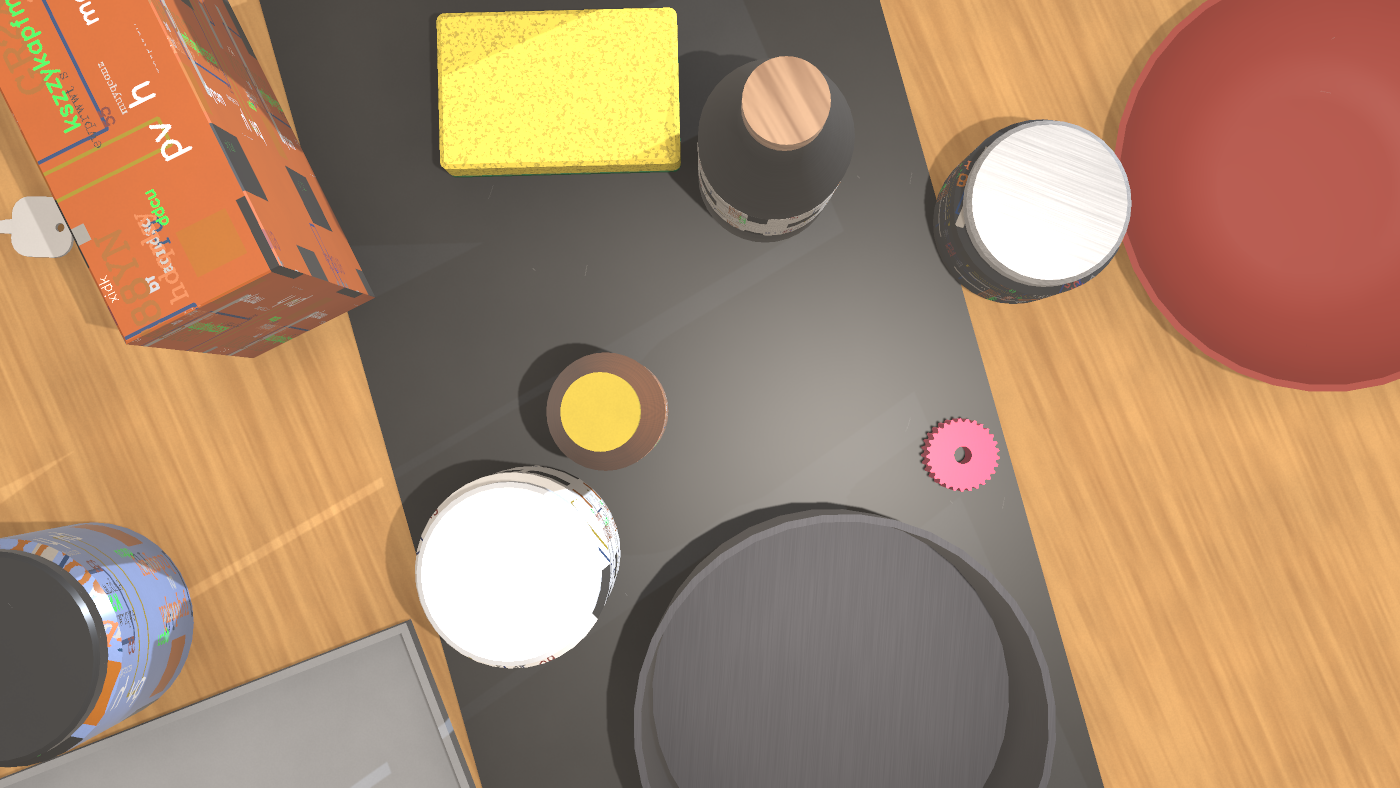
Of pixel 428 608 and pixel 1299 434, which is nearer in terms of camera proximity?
pixel 428 608

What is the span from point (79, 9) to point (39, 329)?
0.822 feet

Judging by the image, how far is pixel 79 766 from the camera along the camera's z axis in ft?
3.073

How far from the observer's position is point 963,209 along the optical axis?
33.51 inches

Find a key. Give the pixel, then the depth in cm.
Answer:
(37,228), 94.1 cm

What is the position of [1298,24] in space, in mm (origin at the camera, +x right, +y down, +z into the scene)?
(264, -163, 929)

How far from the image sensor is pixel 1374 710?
943mm

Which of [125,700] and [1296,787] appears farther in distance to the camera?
[1296,787]

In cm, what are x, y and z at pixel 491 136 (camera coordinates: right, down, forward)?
(-9.0, -11.1, 90.5)

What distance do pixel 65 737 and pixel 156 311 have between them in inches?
7.24

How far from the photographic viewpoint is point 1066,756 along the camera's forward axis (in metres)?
0.940

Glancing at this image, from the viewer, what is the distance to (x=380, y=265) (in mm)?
941

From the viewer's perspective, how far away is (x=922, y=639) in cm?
93.6

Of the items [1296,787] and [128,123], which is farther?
[1296,787]

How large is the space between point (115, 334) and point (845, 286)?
1.077ft

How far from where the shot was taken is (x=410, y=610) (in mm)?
943

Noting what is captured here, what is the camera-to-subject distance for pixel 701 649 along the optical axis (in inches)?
36.85

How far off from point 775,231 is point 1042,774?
24.8 centimetres

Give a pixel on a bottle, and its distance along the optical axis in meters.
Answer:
(773,148), 0.725 meters
